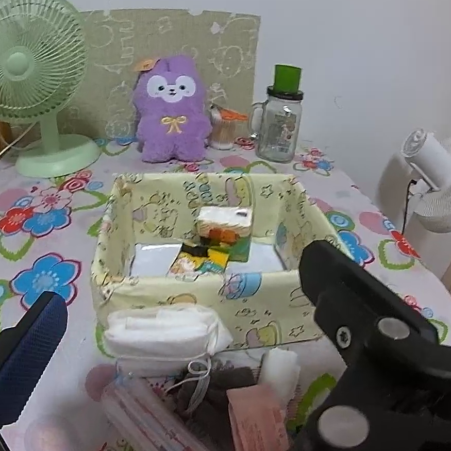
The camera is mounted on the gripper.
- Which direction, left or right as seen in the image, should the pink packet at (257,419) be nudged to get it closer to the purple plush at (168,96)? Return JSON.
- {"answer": "left"}
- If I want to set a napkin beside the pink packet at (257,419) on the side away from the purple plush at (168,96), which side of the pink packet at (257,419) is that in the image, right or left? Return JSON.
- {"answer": "right"}
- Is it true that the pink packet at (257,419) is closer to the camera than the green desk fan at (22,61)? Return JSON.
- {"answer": "yes"}
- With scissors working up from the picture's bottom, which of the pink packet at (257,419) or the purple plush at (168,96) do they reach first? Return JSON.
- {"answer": "the pink packet"}
